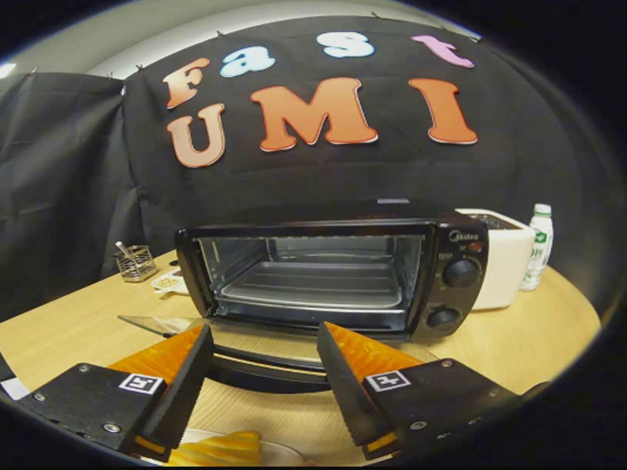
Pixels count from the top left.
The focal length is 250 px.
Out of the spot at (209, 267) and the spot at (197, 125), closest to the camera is the spot at (209, 267).
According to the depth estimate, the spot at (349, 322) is 28.0 centimetres from the camera.
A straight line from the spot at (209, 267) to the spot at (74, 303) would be 44.0 centimetres long.
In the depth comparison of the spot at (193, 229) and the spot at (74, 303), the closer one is the spot at (193, 229).
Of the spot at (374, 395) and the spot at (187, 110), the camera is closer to the spot at (374, 395).
